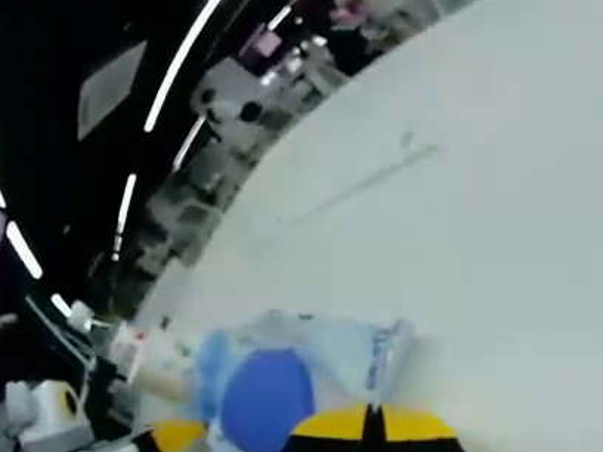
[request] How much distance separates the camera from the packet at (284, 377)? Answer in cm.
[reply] about 16.3 cm
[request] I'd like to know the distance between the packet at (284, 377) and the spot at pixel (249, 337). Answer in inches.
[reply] about 2.9 in
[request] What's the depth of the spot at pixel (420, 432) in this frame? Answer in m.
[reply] about 0.076 m
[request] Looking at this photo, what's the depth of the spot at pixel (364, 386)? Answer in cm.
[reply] about 12.0 cm
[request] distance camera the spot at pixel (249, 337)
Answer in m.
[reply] about 0.230 m
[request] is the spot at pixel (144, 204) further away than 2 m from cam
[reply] yes
